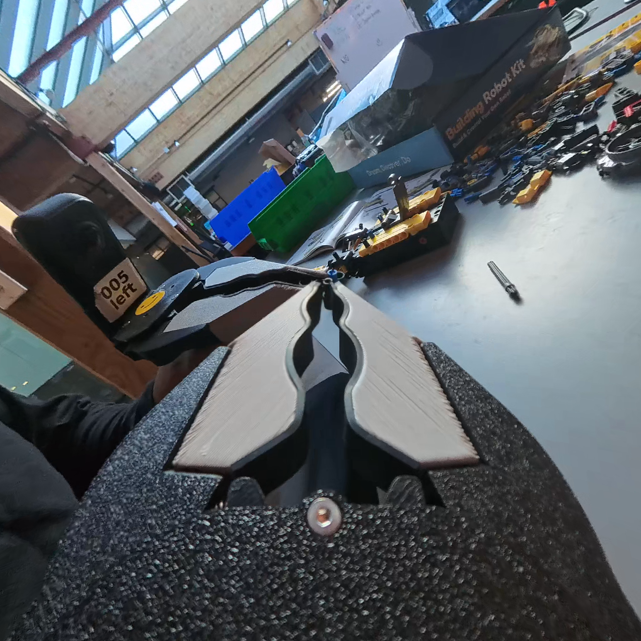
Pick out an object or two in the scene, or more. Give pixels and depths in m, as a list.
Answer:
- table [558,368]: 0.134 m

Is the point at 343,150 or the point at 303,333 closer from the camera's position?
the point at 303,333

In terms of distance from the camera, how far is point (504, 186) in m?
0.27

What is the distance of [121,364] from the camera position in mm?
946

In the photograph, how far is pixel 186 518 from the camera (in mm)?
56

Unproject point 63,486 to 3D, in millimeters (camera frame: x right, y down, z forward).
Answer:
(-217, 140, 271)

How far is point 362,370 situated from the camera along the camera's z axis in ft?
0.29

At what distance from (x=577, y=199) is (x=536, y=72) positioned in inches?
13.21

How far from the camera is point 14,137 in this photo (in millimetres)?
4128

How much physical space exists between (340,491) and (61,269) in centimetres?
21.0

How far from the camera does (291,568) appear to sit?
0.151ft

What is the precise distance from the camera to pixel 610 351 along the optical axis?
12.5 centimetres

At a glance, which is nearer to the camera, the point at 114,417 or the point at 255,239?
the point at 114,417

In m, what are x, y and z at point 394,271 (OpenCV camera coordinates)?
(0.073, -0.049, 0.307)

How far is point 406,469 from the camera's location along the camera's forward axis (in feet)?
0.21

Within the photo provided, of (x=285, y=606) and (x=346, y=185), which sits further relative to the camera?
(x=346, y=185)

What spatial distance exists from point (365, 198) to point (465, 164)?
25.4 cm

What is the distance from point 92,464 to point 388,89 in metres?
0.53
